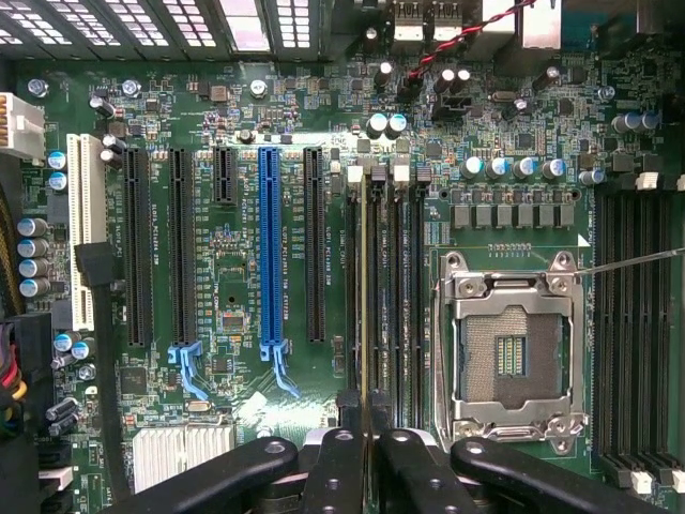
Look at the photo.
A string stretched from the spot at pixel (71, 21) to the spot at pixel (318, 126) would measure 11 centimeters.
The spot at pixel (71, 21) is at a depth of 16 centimeters.
A string stretched from the spot at pixel (319, 64) to the spot at pixel (203, 402) would measure 17 centimeters.
The distance between the camera and the spot at pixel (319, 64) comes out to 20 centimeters.
The camera sees the spot at pixel (460, 73) at a depth of 19 centimeters.
